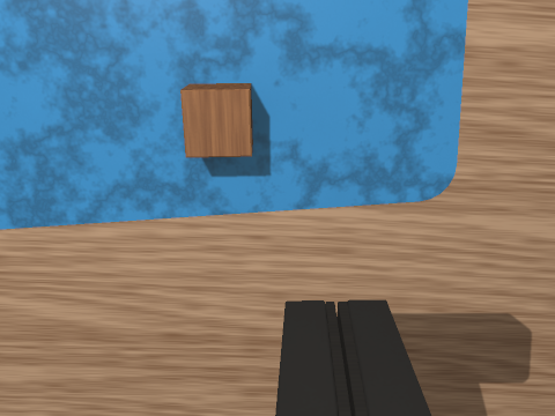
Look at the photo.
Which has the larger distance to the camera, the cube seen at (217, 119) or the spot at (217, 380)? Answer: The spot at (217, 380) is the more distant one.
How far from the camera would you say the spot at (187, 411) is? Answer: Maybe 27.2 centimeters.
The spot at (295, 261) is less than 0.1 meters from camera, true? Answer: No.
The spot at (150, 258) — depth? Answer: That's 24.0 centimeters.
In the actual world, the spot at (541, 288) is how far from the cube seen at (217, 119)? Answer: Straight line: 19.0 centimeters.
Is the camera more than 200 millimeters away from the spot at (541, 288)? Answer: Yes.
